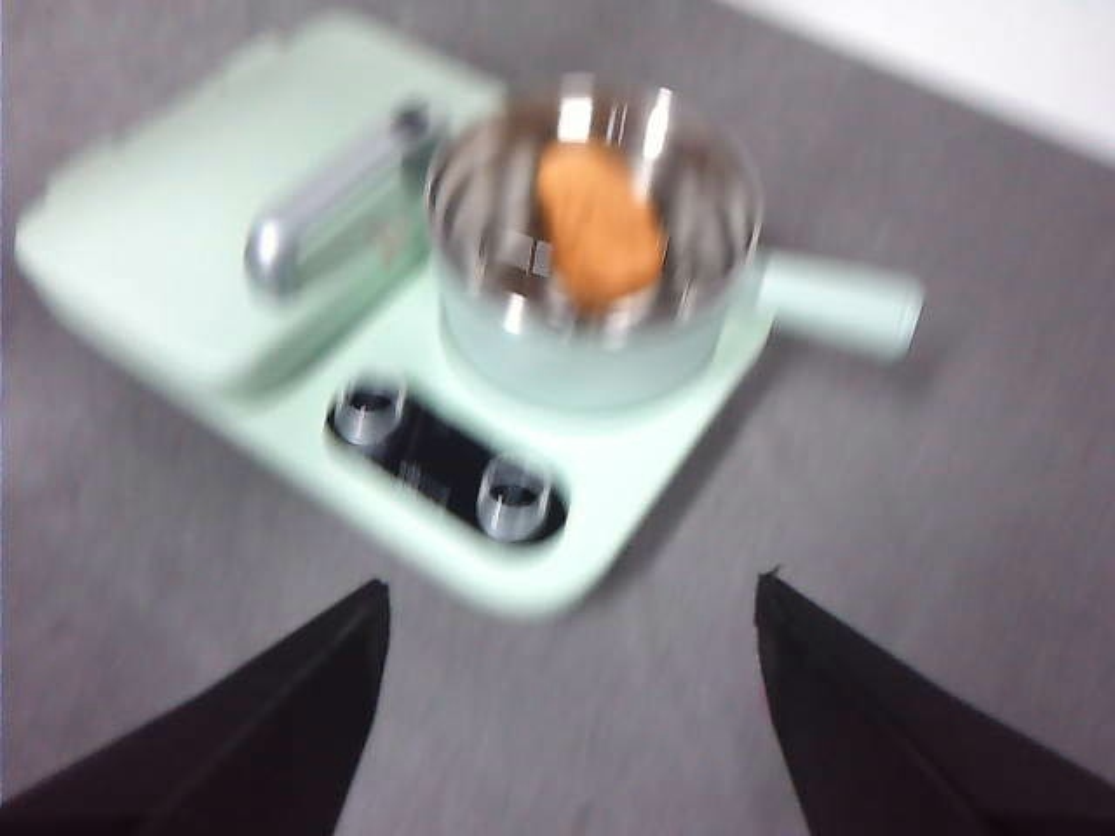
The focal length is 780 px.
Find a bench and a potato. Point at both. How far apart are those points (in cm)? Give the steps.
Bench: at (906, 523), depth: about 44.0 cm
Potato: at (598, 222), depth: about 36.6 cm
Gap across the image: about 23.1 cm
Depth gap = 44.0 - 36.6 = 7.4 cm
Distance = sqrt(gap across the image^2 + depth gap^2) = sqrt(23.1^2 + 7.4^2) = 24.3 cm
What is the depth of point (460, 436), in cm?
38.5
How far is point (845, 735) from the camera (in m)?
0.09
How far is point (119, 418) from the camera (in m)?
0.45
